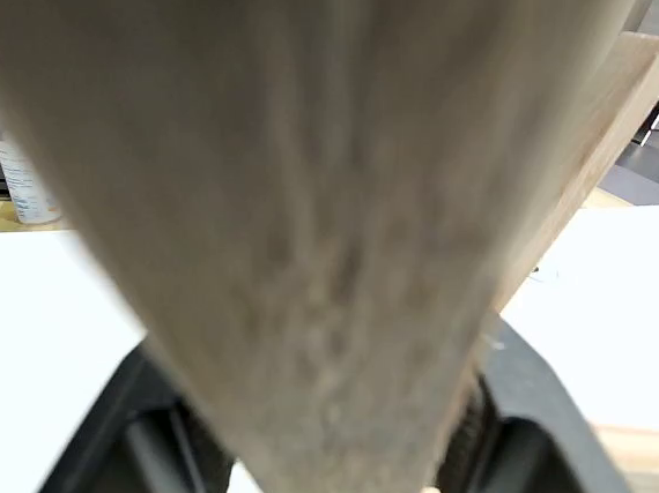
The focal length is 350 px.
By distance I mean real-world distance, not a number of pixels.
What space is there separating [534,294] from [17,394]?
0.455 metres

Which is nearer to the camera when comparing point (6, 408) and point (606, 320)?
point (6, 408)

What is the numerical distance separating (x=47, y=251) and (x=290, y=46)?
374 millimetres

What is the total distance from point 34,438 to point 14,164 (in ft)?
0.811

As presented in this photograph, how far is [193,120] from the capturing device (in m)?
0.036

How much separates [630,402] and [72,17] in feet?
1.311

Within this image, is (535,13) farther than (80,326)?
No

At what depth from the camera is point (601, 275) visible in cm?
45.7

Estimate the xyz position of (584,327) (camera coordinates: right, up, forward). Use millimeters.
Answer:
(262, -83, 356)

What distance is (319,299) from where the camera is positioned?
0.043 meters

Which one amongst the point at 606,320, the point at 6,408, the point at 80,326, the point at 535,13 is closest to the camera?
the point at 535,13

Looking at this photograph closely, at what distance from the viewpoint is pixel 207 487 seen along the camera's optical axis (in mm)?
63

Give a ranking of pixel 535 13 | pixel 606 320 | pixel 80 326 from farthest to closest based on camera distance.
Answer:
pixel 606 320 → pixel 80 326 → pixel 535 13

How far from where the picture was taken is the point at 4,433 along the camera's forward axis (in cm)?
19.0

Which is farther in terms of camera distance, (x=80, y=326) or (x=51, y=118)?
(x=80, y=326)

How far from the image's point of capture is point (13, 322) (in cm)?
24.8

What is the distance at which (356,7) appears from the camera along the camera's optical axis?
3.3 centimetres

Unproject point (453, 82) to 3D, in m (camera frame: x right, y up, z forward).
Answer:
(0.012, 0.016, 0.035)

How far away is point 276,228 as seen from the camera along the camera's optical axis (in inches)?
1.52

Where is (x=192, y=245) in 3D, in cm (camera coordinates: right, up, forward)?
(-1.6, 0.0, 4.0)

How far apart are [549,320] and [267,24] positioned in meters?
0.409

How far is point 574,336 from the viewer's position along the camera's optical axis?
1.124 ft

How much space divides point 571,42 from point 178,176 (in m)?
0.042
